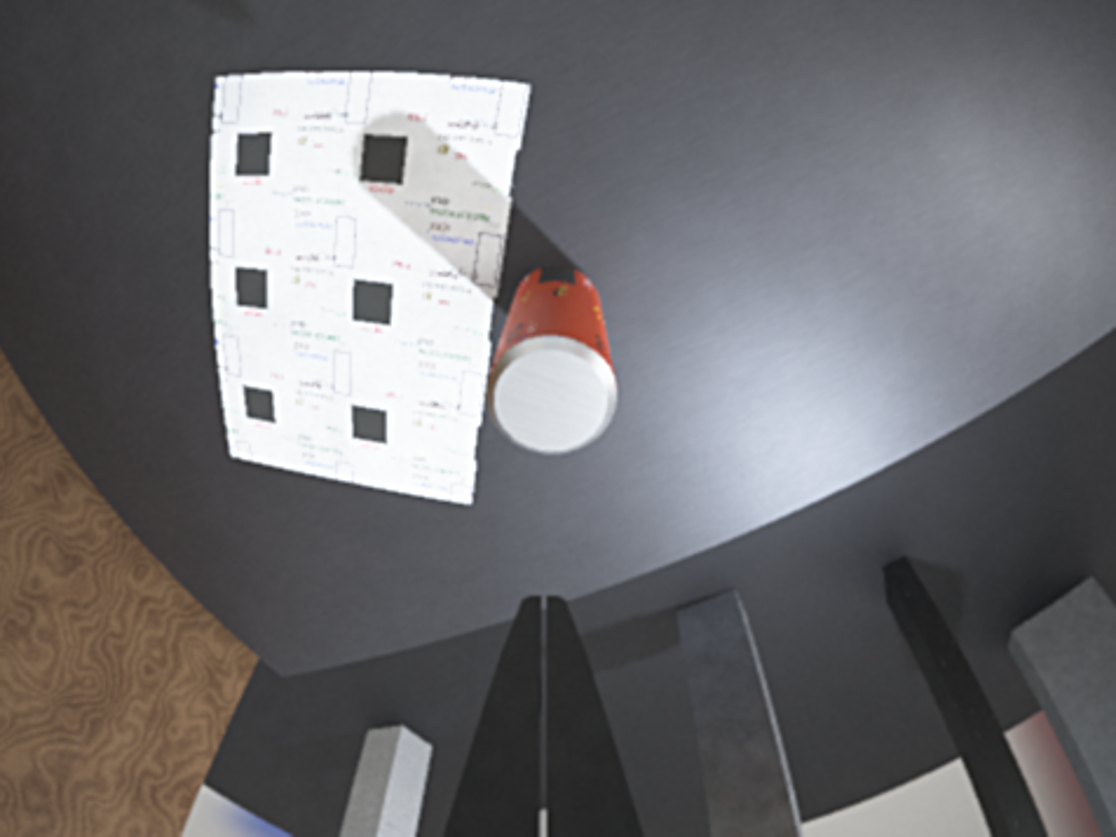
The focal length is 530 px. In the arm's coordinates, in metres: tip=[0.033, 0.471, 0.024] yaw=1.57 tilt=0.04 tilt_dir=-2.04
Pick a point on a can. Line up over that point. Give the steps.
Can: pixel (552, 364)
Where the gripper would land: (555, 385)
Error right in the image ≈ -0.001 m
Error up in the image ≈ 0.009 m
Image right, in the arm's axes = (cos(yaw), sin(yaw)) = (cos(1.57), sin(1.57)) = (0.001, 1.000)
Image up, in the arm's axes = (-sin(yaw), cos(yaw)) = (-1.000, 0.001)
Move = error right * image right + error up * image up = -0.001 * (0.001, 1.000) + 0.009 * (-1.000, 0.001) = (-0.009, -0.001) m
Target = tip + move = (0.033, 0.471) + (-0.009, -0.001) = (0.024, 0.470) m
Length of the move = sqrt((-0.009)^2 + (-0.001)^2) = 0.009 m
Already lined up (within 0.02 m)? 0.009 < 0.02, so yes
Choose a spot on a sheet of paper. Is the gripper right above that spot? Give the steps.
Sheet of paper: pixel (359, 268)
Where the gripper would land: (555, 385)
Error right in the image ≈ -0.128 m
Error up in the image ≈ 0.019 m
Image right, in the arm's axes = (cos(yaw), sin(yaw)) = (cos(1.57), sin(1.57)) = (0.001, 1.000)
Image up, in the arm's axes = (-sin(yaw), cos(yaw)) = (-1.000, 0.001)
Move = error right * image right + error up * image up = -0.128 * (0.001, 1.000) + 0.019 * (-1.000, 0.001) = (-0.019, -0.128) m
Target = tip + move = (0.033, 0.471) + (-0.019, -0.128) = (0.014, 0.343) m
Length of the move = sqrt((-0.019)^2 + (-0.128)^2) = 0.129 m
Lined up (within 0.02 m)? 0.129 >= 0.02, so no
